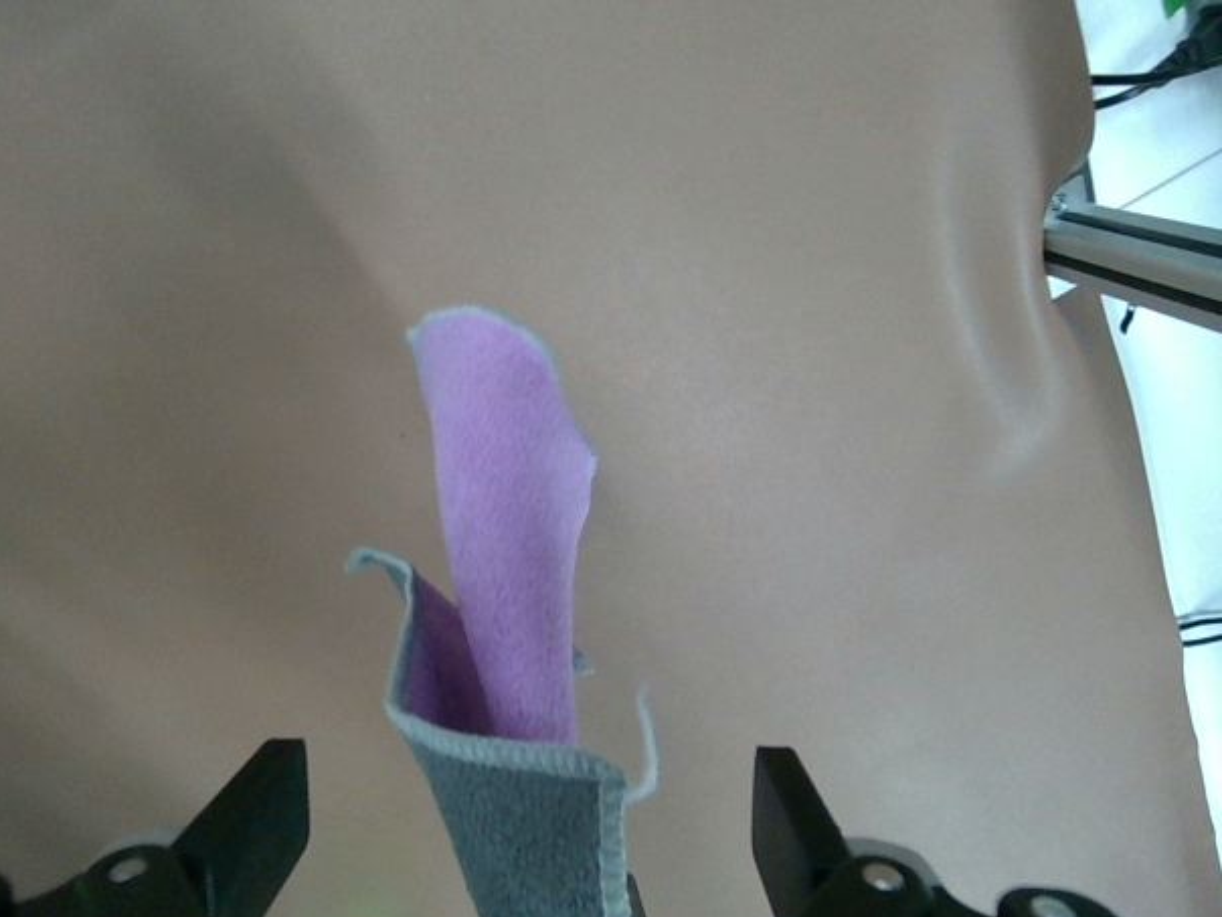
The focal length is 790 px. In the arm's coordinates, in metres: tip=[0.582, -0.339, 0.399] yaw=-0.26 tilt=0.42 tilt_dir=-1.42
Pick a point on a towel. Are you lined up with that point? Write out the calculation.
Towel: pixel (510, 606)
Going straight down, the gripper lands at: (531, 791)
Gap right in the image: about 0.002 m
Gap up in the image: about 0.014 m
Image right, in the arm's axes = (cos(yaw), sin(yaw)) = (cos(-0.26), sin(-0.26)) = (0.966, -0.257)
Image up, in the arm's axes = (-sin(yaw), cos(yaw)) = (0.257, 0.966)
Move = gap right * image right + gap up * image up = 0.002 * (0.966, -0.257) + 0.014 * (0.257, 0.966) = (0.006, 0.013) m
New position = tip + move = (0.582, -0.339) + (0.006, 0.013) = (0.588, -0.326) m
Length of the move = sqrt(0.006^2 + 0.013^2) = 0.014 m
Lined up (within 0.02 m)? 0.014 < 0.02, so yes
